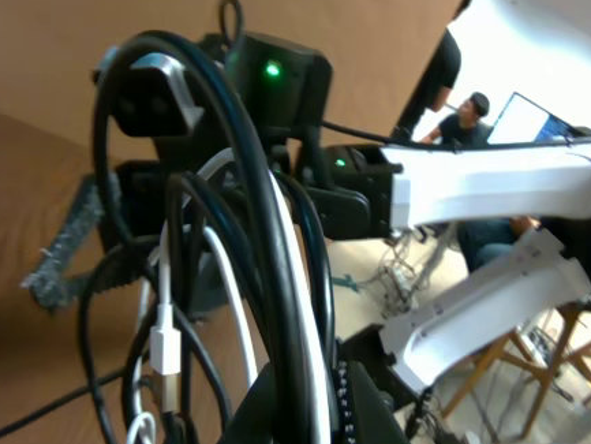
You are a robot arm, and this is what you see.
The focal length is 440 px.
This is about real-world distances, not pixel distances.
- From point [504, 375], how far is point [208, 11]?
- 99.8 inches
- 20 inches — is point [167, 135] closer than that to the camera? True or false?
- true
- Give me the range from the camera to point [231, 368].
- 22.6 inches
